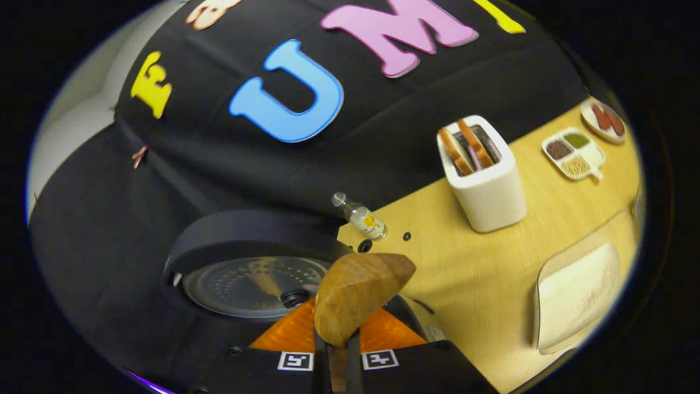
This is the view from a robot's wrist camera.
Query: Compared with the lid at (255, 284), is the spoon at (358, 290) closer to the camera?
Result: yes
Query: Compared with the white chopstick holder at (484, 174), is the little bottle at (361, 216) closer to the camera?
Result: no
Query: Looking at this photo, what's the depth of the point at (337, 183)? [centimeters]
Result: about 66 centimeters
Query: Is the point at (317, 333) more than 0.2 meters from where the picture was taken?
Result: no
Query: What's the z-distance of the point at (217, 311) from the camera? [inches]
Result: about 8 inches
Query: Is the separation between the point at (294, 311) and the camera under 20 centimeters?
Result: yes
